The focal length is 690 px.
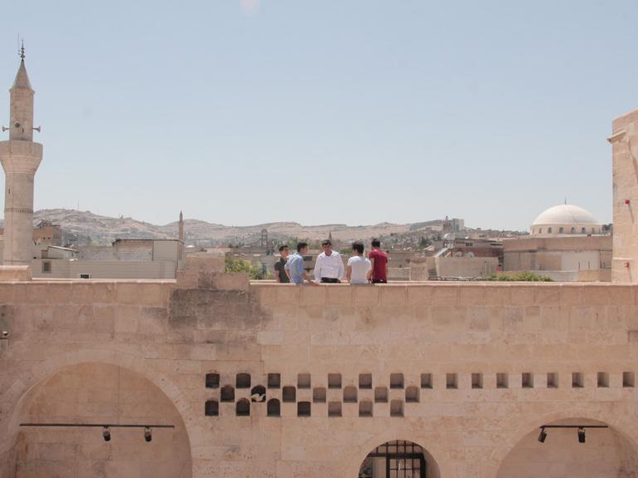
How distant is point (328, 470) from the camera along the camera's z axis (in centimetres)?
985

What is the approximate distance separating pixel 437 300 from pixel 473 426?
1906 millimetres

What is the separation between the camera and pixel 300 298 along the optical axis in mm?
9900

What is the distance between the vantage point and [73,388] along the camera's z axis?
10884mm

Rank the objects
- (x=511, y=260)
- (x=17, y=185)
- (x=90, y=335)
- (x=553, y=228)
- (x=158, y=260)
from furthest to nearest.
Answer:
1. (x=553, y=228)
2. (x=511, y=260)
3. (x=158, y=260)
4. (x=17, y=185)
5. (x=90, y=335)

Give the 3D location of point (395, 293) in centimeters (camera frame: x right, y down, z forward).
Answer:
(110, 78, 1002)

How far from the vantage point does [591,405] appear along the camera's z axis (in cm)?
1027

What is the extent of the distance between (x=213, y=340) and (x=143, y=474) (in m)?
2.97

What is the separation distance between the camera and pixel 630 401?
33.8ft

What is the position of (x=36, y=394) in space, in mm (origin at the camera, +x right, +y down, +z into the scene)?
(-4478, 2466, 10627)

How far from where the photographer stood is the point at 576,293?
402 inches

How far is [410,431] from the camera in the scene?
10.0 metres

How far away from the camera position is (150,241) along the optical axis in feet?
145

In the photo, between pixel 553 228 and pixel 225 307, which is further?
pixel 553 228

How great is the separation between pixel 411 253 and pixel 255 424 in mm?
63170

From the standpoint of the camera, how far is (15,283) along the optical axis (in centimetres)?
972

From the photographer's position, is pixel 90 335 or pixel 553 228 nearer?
pixel 90 335

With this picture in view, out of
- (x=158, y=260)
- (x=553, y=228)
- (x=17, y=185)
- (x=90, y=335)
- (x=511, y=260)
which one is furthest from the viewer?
(x=553, y=228)

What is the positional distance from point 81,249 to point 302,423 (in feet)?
127

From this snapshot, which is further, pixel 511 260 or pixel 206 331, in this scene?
pixel 511 260

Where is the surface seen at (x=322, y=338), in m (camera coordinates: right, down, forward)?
(0.04, 1.44, 9.93)

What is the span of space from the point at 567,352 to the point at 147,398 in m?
6.48

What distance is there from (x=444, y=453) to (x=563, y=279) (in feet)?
132
